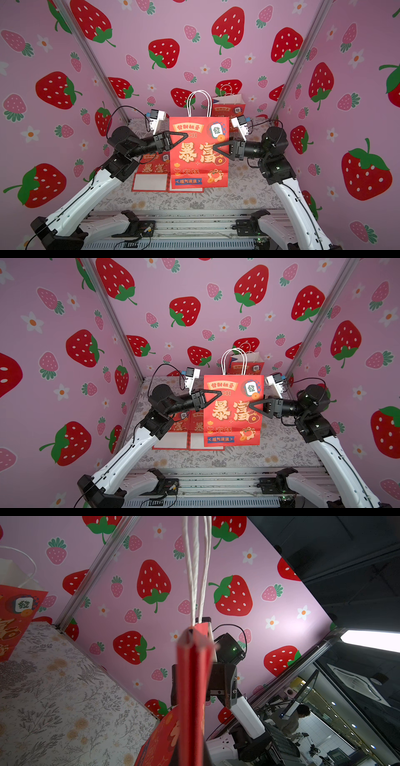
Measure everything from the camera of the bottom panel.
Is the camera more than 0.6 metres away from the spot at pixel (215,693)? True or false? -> False.
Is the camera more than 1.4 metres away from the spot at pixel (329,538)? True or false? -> True.
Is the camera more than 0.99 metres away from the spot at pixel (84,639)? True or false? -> False.
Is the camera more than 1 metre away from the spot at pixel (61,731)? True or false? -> False.
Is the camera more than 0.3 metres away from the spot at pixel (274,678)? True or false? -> True.
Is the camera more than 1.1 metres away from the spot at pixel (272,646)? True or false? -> False.
